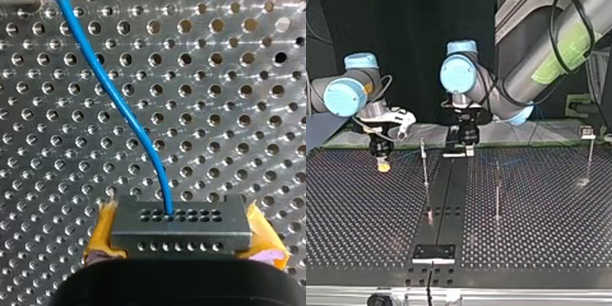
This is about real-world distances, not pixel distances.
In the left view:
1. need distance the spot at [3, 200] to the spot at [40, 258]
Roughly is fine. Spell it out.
Six centimetres
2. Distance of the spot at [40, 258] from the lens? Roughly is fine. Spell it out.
Thirty-five centimetres
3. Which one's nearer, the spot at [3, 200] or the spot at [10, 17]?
The spot at [10, 17]
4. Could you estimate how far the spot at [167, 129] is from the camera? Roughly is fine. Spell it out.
Twenty-seven centimetres
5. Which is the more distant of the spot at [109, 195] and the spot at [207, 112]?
The spot at [109, 195]
